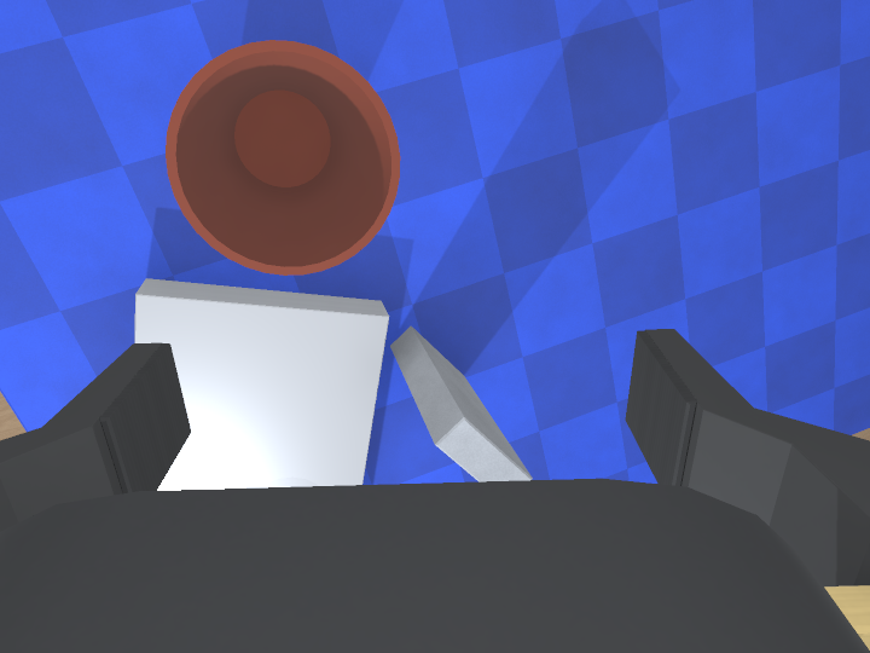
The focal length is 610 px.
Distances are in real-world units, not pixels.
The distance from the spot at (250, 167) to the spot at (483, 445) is 172 millimeters.
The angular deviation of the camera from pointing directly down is 25 degrees.
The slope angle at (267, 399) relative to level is 0 degrees.
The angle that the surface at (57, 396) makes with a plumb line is 90 degrees.
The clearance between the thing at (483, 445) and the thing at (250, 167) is 84 millimeters.
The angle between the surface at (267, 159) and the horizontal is 0 degrees.
